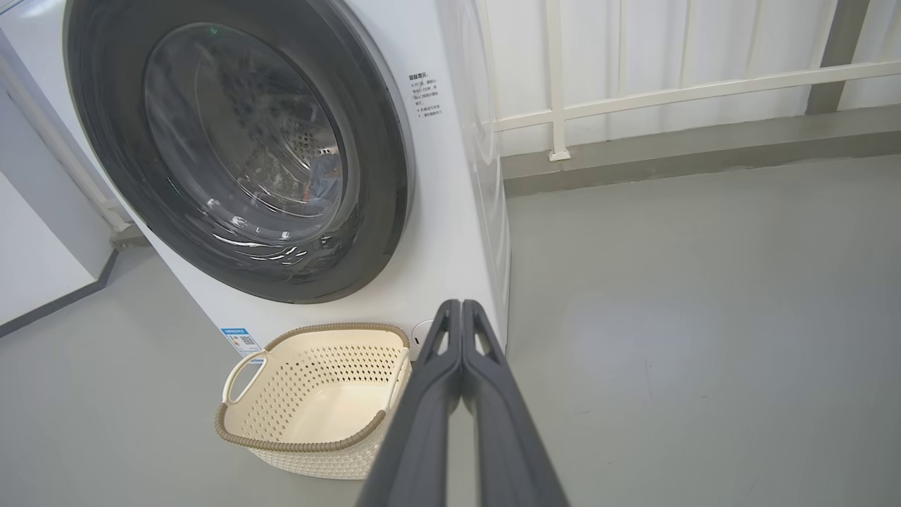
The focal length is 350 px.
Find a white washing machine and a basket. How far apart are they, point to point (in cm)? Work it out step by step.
White washing machine: pixel (261, 166), depth ≈ 56.5 cm
Basket: pixel (307, 416), depth ≈ 62.9 cm
Offset across the image ≈ 44.2 cm
Depth offset = 62.9 - 56.5 = 6.4 cm
Distance = sqrt(offset across the image^2 + depth offset^2) = sqrt(44.2^2 + 6.4^2) = 44.7 cm
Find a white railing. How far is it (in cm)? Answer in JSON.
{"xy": [636, 101], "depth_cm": 111.6}
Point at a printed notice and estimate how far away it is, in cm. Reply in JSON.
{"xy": [424, 85], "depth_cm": 37.6}
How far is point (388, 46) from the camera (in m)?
0.360
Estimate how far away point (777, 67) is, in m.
1.029
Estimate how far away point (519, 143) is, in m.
1.267
